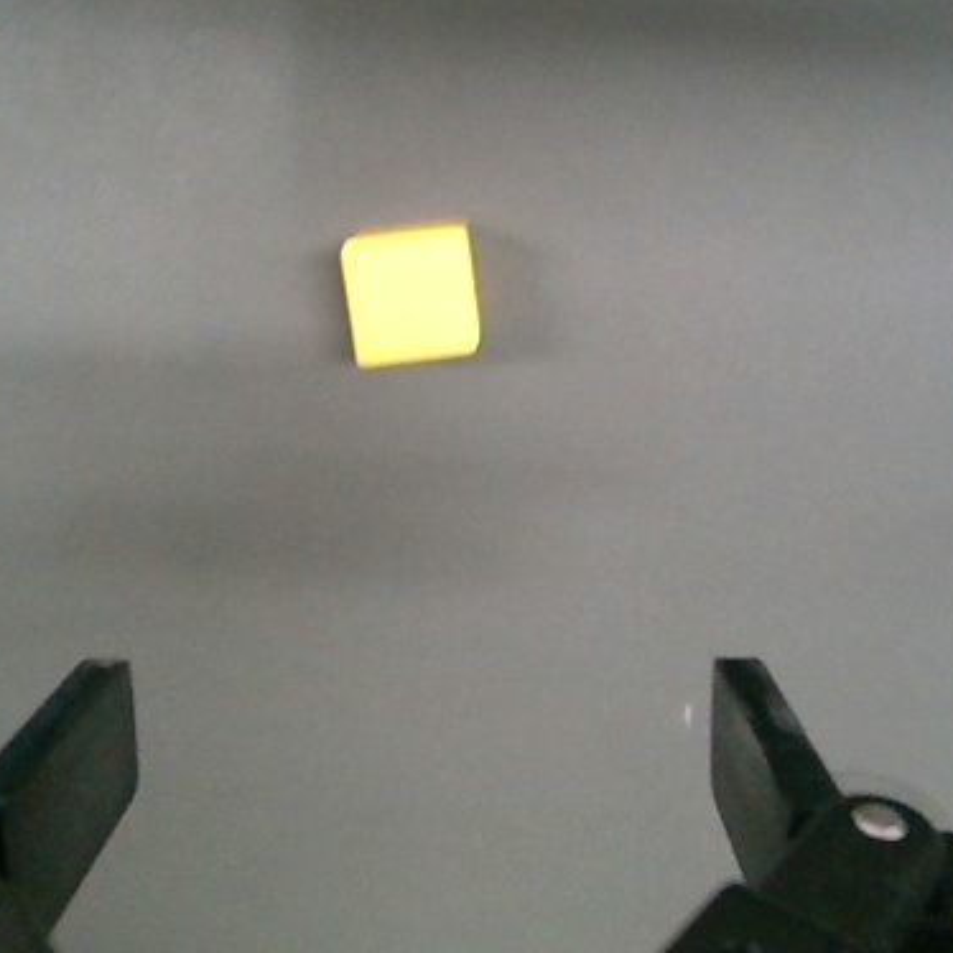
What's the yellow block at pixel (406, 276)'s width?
roughly 5.2 centimetres

